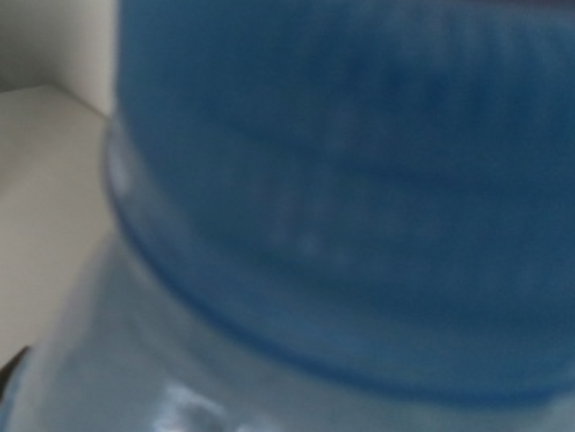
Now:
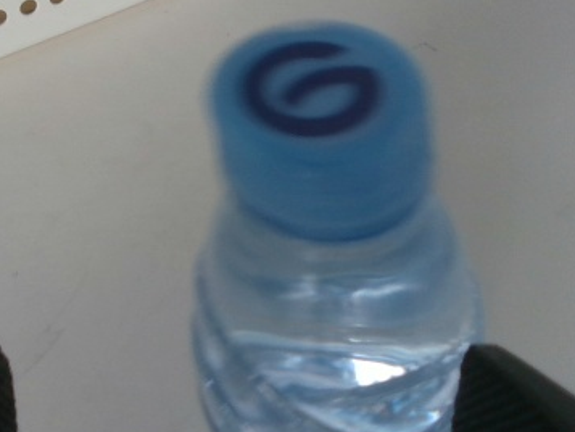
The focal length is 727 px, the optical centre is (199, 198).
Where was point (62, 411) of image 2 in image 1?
out of view
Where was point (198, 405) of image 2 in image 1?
out of view
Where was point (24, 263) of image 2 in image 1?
out of view
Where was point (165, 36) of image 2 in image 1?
out of view
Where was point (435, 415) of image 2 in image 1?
out of view
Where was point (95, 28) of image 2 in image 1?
out of view
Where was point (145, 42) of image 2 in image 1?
out of view
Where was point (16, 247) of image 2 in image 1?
out of view
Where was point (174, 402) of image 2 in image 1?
out of view
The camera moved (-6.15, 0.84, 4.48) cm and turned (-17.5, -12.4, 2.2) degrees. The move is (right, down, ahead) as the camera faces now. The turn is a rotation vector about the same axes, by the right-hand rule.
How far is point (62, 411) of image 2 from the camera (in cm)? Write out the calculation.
Same point in image 1: out of view, so can't triangulate
Estimated depth ≈ 25.1 cm
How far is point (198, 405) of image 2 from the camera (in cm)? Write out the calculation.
Same point in image 1: out of view, so can't triangulate
Estimated depth ≈ 25.1 cm
